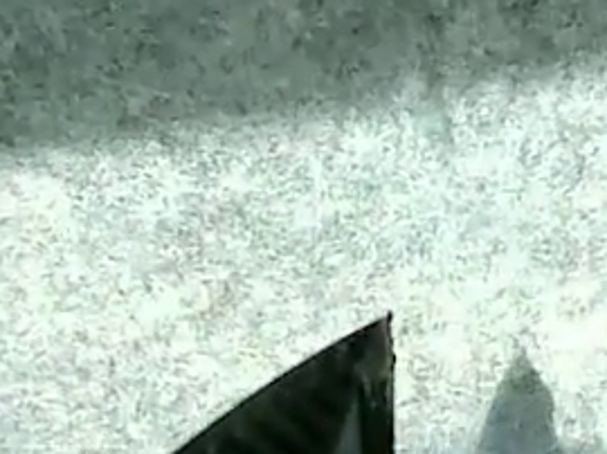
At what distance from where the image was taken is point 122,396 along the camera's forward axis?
0.188 meters

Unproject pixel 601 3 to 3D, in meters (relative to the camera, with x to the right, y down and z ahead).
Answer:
(0.046, -0.035, 0.154)

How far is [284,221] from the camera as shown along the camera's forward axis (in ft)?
0.572

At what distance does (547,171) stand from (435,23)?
0.030 m

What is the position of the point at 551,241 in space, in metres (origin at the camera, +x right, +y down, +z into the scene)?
(0.041, 0.002, 0.163)

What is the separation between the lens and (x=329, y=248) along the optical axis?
0.173 m

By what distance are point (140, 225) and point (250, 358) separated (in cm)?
3.0

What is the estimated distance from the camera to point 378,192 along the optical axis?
169 mm

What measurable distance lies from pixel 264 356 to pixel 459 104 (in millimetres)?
56

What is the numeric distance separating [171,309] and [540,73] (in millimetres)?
76

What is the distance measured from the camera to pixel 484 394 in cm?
17.1

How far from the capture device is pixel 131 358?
18.7cm

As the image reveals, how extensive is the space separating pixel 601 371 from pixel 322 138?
6.1 centimetres

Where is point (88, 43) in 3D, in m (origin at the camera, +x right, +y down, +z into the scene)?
(-0.035, -0.031, 0.177)

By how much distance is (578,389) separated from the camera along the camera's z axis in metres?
0.167

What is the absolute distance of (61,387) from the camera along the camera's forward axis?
191 millimetres

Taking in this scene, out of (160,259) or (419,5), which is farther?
(160,259)

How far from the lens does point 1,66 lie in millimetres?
181
